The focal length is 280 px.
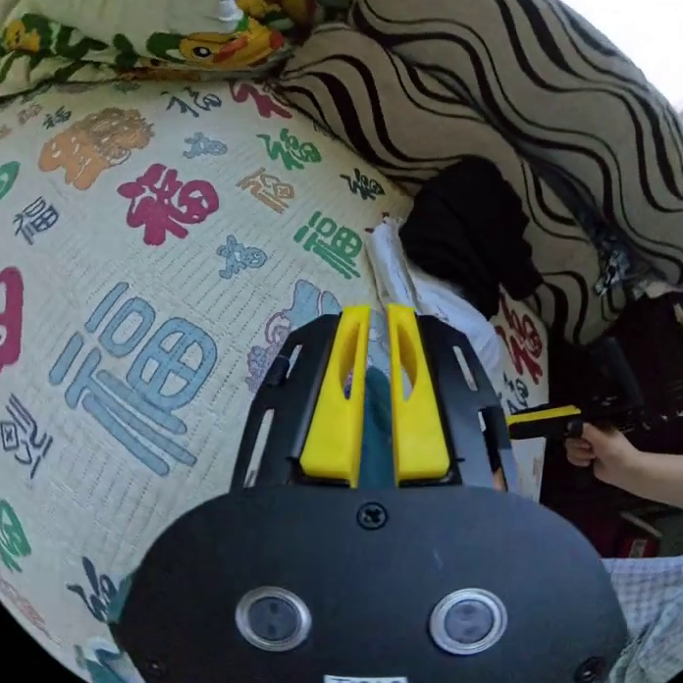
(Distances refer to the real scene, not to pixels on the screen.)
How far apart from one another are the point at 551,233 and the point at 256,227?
60.3cm

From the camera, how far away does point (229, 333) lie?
29.5cm

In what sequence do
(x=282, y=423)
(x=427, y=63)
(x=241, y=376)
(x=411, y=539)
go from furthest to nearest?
1. (x=427, y=63)
2. (x=241, y=376)
3. (x=282, y=423)
4. (x=411, y=539)

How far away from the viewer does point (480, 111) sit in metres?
0.375

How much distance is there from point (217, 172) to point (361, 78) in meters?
0.362

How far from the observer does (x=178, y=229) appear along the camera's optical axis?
0.300 m

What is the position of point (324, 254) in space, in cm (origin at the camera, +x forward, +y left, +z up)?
(39.0, 2.7, 12.6)

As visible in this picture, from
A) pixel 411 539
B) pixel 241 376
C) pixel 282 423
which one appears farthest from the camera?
pixel 241 376

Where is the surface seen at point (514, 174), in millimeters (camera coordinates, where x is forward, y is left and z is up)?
(420, -351, 337)

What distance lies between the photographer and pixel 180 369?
0.853 feet

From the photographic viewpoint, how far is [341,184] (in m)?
0.462

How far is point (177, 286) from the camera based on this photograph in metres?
0.283

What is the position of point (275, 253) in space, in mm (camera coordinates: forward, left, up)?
(354, 91, 115)

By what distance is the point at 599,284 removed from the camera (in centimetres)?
50.0

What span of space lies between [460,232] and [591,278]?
1.471 ft

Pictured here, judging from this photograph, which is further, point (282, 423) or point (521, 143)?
point (521, 143)

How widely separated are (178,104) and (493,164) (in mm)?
637

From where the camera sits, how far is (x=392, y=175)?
0.530 metres

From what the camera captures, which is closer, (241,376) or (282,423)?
(282,423)

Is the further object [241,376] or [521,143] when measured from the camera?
[521,143]

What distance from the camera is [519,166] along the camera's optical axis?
0.409 meters

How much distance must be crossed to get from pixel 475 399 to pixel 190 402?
0.266m

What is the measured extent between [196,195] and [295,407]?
0.379m
